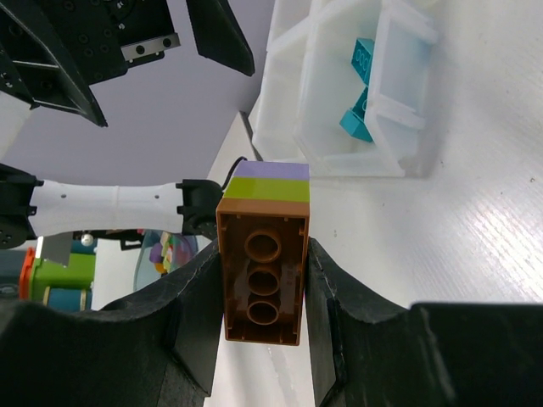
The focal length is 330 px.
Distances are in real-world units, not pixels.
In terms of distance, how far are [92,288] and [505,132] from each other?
8.855 feet

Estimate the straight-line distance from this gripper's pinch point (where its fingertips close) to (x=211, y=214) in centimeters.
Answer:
36.6

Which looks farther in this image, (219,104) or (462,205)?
(219,104)

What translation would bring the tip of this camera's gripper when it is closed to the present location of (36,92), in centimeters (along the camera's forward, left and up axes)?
(3.3, 12.8, 7.9)

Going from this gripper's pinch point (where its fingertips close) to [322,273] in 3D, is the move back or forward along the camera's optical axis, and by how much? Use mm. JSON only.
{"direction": "back", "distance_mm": 50}

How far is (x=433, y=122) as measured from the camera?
1.055ft

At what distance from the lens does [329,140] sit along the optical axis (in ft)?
1.32

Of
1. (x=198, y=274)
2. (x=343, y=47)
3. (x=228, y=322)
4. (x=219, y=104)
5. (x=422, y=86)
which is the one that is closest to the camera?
(x=198, y=274)

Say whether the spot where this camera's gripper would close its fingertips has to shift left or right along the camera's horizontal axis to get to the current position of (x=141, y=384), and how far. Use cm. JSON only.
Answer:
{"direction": "left", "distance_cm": 2.0}

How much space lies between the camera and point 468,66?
298 millimetres

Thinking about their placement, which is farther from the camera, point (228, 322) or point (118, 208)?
point (118, 208)

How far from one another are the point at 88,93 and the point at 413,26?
0.29 meters

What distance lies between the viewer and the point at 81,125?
0.69 meters

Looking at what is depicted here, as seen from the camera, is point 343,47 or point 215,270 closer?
point 215,270

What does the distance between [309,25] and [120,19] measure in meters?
0.25

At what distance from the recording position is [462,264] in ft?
0.91

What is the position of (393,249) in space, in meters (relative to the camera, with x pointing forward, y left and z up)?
(0.342, -0.119, -0.049)

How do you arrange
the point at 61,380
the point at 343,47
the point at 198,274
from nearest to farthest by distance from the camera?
the point at 61,380
the point at 198,274
the point at 343,47

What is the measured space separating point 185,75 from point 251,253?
0.64 m

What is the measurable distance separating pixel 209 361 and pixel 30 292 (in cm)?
267.6

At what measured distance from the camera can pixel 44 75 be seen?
17.5 cm

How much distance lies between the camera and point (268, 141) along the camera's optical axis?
19.55 inches

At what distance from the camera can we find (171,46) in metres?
0.23

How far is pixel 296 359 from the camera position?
45.3 cm

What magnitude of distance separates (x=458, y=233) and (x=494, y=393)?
0.951 ft

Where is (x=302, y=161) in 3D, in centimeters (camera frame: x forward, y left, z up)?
(43.2, -3.2, 5.2)

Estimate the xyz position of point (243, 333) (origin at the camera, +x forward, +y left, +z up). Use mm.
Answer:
(137, 14, -54)
